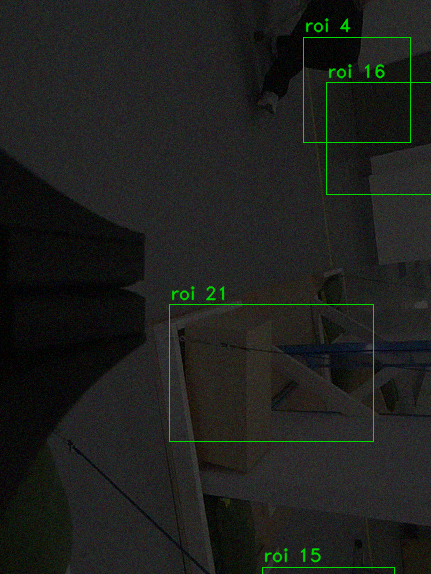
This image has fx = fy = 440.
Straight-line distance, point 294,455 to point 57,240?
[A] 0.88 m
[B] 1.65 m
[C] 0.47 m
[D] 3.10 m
B
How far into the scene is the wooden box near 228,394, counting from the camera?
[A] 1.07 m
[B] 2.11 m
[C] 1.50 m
C
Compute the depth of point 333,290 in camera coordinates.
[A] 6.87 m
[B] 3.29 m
B
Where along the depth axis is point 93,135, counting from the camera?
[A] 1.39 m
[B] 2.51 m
A
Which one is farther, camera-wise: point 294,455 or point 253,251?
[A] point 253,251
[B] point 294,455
A
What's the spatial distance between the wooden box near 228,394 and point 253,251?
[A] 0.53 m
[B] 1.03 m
B
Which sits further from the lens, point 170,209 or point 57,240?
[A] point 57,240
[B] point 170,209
B
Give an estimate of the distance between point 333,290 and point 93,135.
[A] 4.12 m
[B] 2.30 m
B
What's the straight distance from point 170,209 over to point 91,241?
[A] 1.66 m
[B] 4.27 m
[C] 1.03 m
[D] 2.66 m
A
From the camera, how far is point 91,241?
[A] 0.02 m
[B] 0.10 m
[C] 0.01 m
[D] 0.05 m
B
